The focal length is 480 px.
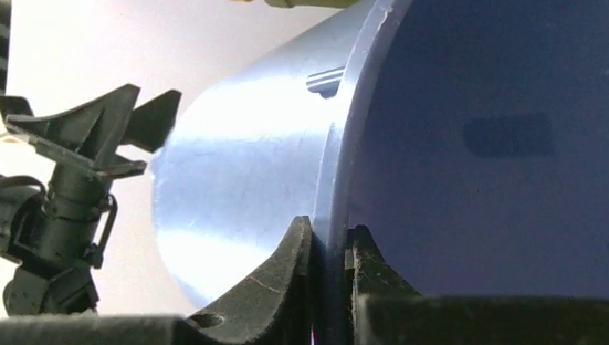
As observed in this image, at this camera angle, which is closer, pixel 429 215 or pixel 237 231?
pixel 237 231

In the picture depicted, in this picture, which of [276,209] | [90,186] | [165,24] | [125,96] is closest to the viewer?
[276,209]

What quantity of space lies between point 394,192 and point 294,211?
9.3 centimetres

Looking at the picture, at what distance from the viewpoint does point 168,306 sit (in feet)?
2.96

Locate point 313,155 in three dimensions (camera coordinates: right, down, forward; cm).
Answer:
(0.3, -0.5, 14.0)

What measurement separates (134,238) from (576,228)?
0.80 meters

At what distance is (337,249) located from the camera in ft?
0.38

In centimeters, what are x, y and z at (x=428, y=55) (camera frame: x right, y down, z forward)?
(5.5, -5.2, 20.9)

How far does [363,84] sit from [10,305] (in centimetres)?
54.4

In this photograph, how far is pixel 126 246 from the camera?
2.909 feet

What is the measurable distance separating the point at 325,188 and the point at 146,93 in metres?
0.81

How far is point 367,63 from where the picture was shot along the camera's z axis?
0.12 metres

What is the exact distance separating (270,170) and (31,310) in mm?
480

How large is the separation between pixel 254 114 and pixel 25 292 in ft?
1.52

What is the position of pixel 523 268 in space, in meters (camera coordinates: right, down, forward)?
(0.104, 0.045, 0.217)

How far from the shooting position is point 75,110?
474 millimetres

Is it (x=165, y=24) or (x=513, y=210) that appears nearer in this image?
(x=513, y=210)

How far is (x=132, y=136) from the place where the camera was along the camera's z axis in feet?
1.85

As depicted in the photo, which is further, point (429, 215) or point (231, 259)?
point (429, 215)

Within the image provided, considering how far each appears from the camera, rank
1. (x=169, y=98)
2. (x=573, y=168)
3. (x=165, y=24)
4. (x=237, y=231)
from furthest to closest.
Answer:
(x=165, y=24), (x=169, y=98), (x=573, y=168), (x=237, y=231)

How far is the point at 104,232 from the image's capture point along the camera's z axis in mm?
572

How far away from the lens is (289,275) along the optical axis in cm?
9.7

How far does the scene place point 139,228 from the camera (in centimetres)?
88.1
